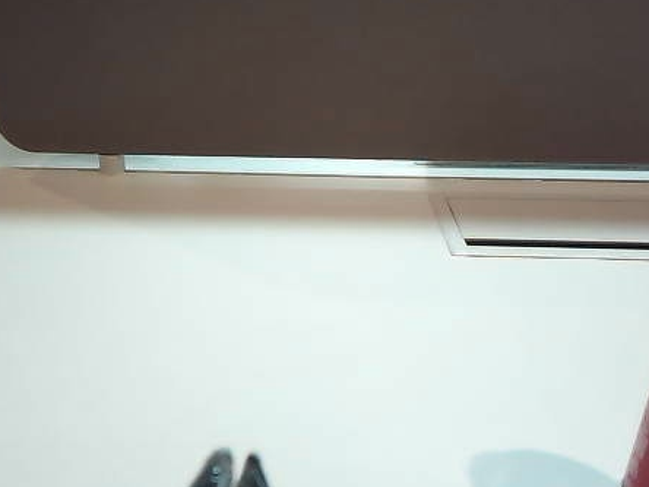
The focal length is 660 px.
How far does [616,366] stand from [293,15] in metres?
0.360

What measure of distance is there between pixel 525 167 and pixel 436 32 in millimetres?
173

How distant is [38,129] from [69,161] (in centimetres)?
6.0

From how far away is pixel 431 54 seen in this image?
57.0 cm

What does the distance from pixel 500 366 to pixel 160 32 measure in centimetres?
38.4

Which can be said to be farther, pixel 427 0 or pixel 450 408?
pixel 427 0

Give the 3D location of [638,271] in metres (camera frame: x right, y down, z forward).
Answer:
(0.229, 0.020, 0.499)

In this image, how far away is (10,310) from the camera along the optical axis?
42.9cm

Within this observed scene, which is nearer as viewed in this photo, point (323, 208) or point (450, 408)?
point (450, 408)

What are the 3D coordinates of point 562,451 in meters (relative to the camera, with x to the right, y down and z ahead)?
(0.116, 0.102, 0.337)

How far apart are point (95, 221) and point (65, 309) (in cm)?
13.1

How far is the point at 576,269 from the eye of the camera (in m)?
0.499

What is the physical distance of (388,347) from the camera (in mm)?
407

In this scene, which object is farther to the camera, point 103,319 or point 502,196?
point 502,196

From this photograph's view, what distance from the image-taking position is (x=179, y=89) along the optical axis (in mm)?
583

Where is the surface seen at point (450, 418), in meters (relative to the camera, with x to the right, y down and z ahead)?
(0.066, 0.091, 0.353)

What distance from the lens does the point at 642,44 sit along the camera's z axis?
0.567 metres

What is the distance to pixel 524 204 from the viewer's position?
0.599 m

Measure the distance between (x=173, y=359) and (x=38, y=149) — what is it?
0.329m

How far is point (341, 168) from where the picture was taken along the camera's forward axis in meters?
0.648

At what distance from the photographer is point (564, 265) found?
50.3 cm
